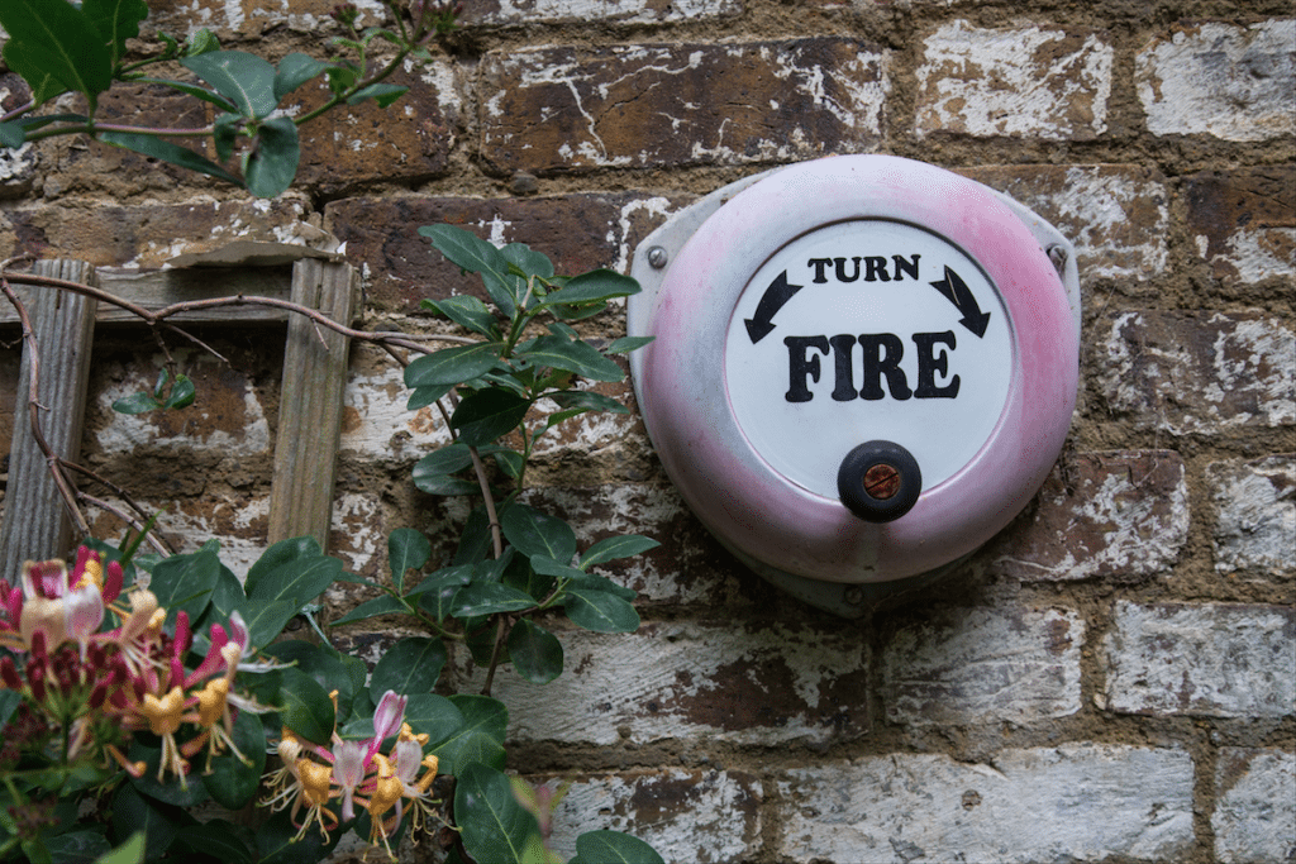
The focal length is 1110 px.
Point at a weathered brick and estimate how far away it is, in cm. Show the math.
Position in the image: (694, 688)
Edges: (461, 688), (865, 681)
Size in the image = sqrt((865 - 461)^2 + (688 - 681)^2) = 404 px
Physical size ≈ 22.0 cm
Distance from the camera = focal length * physical size / size in the image = 1110 * 22.0 / 404 = 60.4 cm
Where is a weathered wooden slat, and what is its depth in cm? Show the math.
Position in the image: (313, 402)
Edges: (298, 535), (325, 263)
Size in the image = sqrt((325 - 298)^2 + (535 - 263)^2) = 273 px
Physical size ≈ 14.8 cm
Distance from the camera = focal length * physical size / size in the image = 1110 * 14.8 / 273 = 60.2 cm
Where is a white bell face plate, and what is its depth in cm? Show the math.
Position in the image: (867, 352)
Edges: (724, 372), (1013, 330)
Size in the image = sqrt((1013 - 724)^2 + (372 - 330)^2) = 292 px
Physical size ≈ 14.2 cm
Distance from the camera = focal length * physical size / size in the image = 1110 * 14.2 / 292 = 54.0 cm
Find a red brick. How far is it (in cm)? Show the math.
Position in the image: (680, 104)
Edges: (481, 119), (885, 92)
Size in the image = sqrt((885 - 481)^2 + (119 - 92)^2) = 405 px
Physical size ≈ 22.8 cm
Distance from the camera = focal length * physical size / size in the image = 1110 * 22.8 / 405 = 62.5 cm
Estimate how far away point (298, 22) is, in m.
0.632
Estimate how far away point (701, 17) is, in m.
0.630
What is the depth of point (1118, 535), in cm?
60.9
